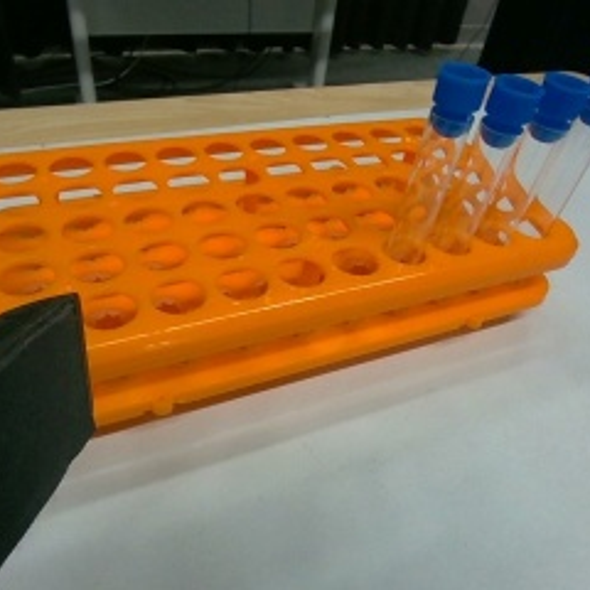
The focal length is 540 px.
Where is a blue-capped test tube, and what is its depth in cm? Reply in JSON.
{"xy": [463, 79], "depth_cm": 16.3}
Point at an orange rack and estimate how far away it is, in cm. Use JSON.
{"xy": [210, 234], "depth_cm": 20.6}
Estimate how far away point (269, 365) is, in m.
0.198
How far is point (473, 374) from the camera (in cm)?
23.3
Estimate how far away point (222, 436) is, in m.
0.196
